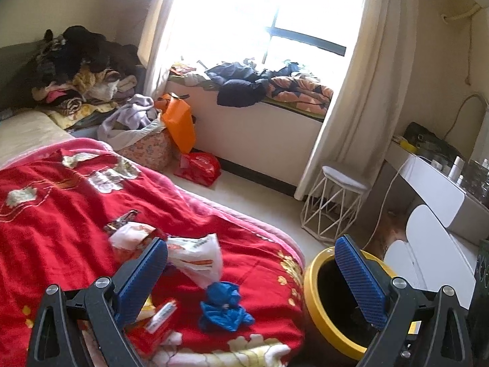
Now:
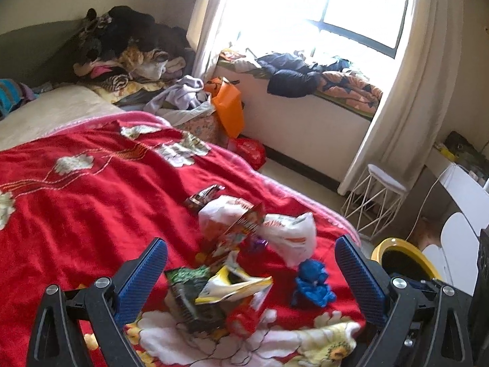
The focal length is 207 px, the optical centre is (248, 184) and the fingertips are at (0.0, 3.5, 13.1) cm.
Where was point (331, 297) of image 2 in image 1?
[247, 320]
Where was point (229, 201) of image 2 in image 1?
[134, 227]
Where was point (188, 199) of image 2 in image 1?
[107, 225]
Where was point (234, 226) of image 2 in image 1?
[135, 252]
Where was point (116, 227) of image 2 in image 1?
[48, 255]
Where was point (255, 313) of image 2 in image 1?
[150, 336]
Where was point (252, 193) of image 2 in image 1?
[172, 214]
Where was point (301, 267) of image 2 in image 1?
[207, 291]
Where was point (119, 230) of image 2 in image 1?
[50, 257]
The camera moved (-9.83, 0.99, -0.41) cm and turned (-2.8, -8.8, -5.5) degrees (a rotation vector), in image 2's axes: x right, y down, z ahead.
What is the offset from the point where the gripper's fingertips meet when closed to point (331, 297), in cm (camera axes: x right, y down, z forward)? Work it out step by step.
In image 1: (247, 320)
Lens distortion: too large to triangulate
Depth by eye ≈ 24.0 cm
Right of the camera ≈ 11.6 cm
Down from the camera ≈ 15.9 cm
Offset = (right, down, depth) − fingertips = (11.6, 15.9, 24.0) − (0.0, 3.5, 13.1) = (11.6, 12.4, 10.9) cm
Between the fingers? no
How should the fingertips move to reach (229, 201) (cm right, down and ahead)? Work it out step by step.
In image 1: (134, 227)
Lens distortion: too large to triangulate
Depth by eye ≈ 27.6 cm
Right of the camera = (x − centre x) × depth / focal length = (229 − 248) × 27.6 / 207 = -2.5 cm
Down from the camera = (y − centre y) × depth / focal length = (201 − 184) × 27.6 / 207 = 2.3 cm
Offset = (right, down, depth) − fingertips = (-2.5, 2.3, 27.6) − (0.0, 3.5, 13.1) = (-2.5, -1.2, 14.5) cm
Between the fingers? no
